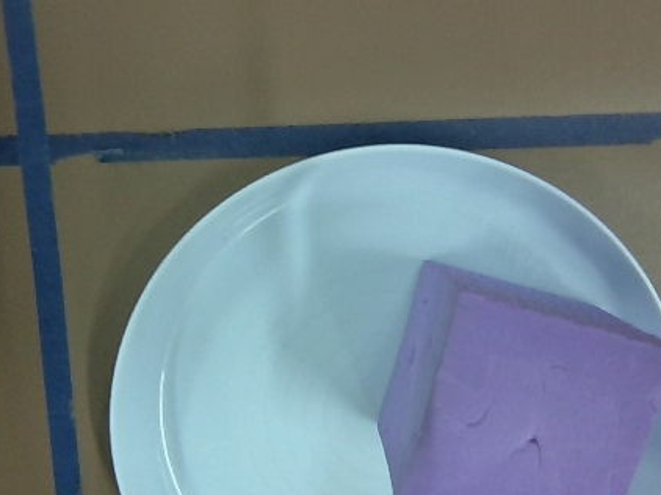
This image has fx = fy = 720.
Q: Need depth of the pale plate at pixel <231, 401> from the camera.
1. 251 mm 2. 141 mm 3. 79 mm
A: 1.
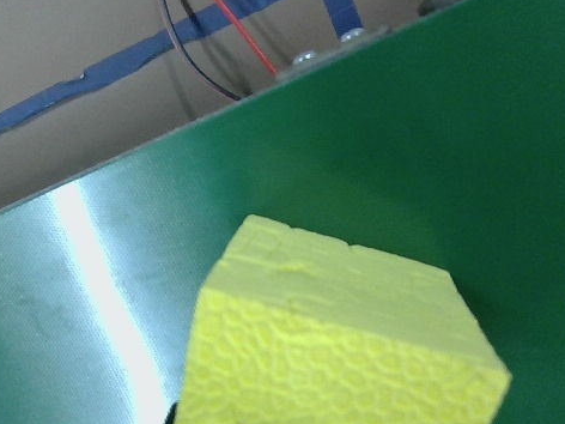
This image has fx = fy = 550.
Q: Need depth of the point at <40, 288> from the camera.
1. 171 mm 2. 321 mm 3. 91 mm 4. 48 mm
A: 1.
